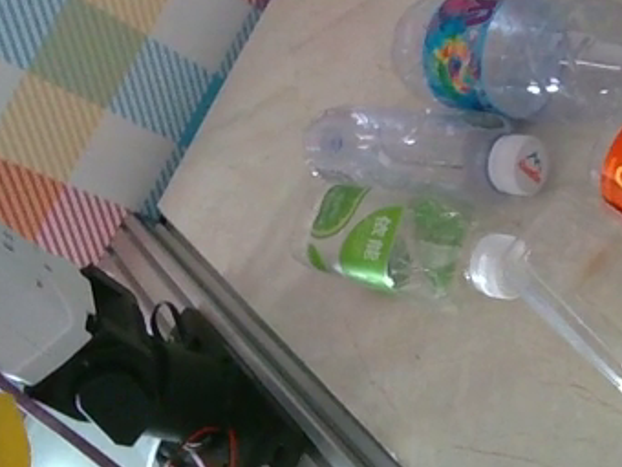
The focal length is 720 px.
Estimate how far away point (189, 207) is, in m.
0.693
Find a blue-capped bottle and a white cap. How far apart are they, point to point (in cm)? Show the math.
Blue-capped bottle: at (514, 55), depth ≈ 38.3 cm
White cap: at (518, 162), depth ≈ 38.0 cm
Gap in the image plane ≈ 5.6 cm
Depth gap = 38.3 - 38.0 = 0.3 cm
Straight-line distance = sqrt(gap in the image plane^2 + depth gap^2) = sqrt(5.6^2 + 0.3^2) = 5.6 cm
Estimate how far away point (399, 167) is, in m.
0.431
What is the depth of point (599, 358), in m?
0.345
